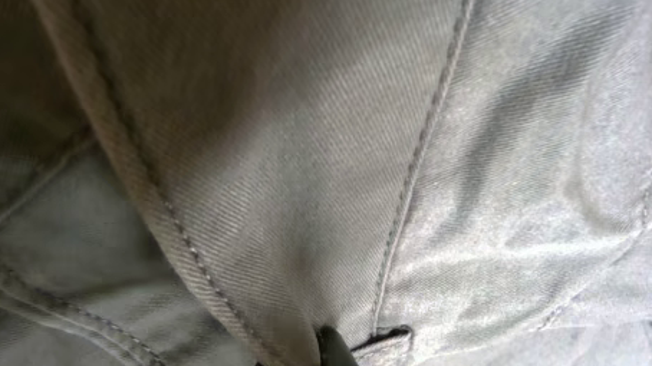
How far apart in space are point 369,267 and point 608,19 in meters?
0.09

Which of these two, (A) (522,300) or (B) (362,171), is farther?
(A) (522,300)

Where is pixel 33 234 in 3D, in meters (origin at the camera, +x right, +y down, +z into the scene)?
(-0.054, 0.010, 0.084)

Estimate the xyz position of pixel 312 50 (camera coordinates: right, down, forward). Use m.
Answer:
(-0.003, -0.025, 0.090)

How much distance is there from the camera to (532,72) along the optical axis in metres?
0.12

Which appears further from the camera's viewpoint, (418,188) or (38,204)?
(418,188)

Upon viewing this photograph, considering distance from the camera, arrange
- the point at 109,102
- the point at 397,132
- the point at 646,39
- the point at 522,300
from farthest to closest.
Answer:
the point at 522,300 → the point at 646,39 → the point at 397,132 → the point at 109,102

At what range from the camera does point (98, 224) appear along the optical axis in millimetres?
87

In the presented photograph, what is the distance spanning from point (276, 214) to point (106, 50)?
44 mm

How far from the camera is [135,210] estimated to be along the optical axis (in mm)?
88

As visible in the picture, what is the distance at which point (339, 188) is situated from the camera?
106mm

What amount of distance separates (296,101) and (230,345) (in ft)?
0.19

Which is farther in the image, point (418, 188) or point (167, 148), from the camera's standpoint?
point (418, 188)

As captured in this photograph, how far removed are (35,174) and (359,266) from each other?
7.3 centimetres

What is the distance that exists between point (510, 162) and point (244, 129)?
0.244 ft

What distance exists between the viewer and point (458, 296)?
0.461 feet

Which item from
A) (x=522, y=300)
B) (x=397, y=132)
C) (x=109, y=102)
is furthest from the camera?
(x=522, y=300)

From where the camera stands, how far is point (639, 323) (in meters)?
0.21

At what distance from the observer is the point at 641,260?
182 millimetres

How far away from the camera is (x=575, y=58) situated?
0.12 m

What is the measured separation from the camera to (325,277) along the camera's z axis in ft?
0.36

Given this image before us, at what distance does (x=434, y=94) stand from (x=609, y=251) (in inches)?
4.26

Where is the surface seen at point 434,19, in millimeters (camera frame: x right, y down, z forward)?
(23, -34, 98)
